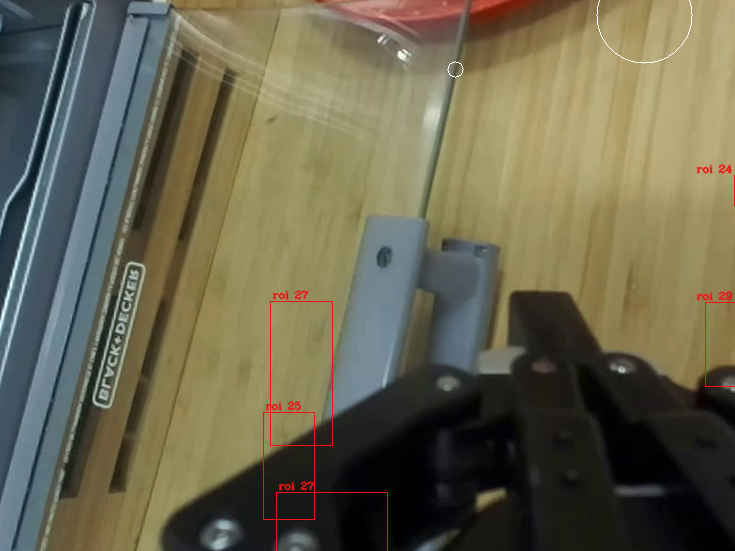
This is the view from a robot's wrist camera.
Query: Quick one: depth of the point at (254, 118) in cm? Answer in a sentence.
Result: From the lens, the point at (254, 118) is about 36.6 centimeters away.
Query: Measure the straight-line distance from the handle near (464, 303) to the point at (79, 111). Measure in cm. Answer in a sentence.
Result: The direct distance between the handle near (464, 303) and the point at (79, 111) works out to 20.6 centimeters.
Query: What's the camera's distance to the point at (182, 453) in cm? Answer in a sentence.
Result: The camera sees the point at (182, 453) at a depth of 35.1 centimeters.
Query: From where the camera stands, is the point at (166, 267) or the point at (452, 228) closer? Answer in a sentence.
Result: Of the point at (166, 267) and the point at (452, 228), nearest the camera position is the point at (452, 228).
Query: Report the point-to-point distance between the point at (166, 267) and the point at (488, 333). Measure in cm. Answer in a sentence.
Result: A string stretched from the point at (166, 267) to the point at (488, 333) would measure 17.9 centimeters.
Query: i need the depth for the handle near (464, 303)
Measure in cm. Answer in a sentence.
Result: The handle near (464, 303) sits 23.8 centimeters from the camera.
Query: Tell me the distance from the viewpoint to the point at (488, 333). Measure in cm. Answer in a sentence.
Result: Along the camera's viewing axis, the point at (488, 333) is 25.2 centimeters out.
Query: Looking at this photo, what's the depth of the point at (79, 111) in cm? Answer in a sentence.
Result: The z-distance from the camera to the point at (79, 111) is 32.4 centimeters.
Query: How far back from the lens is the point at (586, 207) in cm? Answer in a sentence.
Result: The depth of the point at (586, 207) is 23.6 centimeters.
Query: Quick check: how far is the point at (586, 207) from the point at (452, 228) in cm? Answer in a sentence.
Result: The point at (586, 207) and the point at (452, 228) are 5.8 centimeters apart.
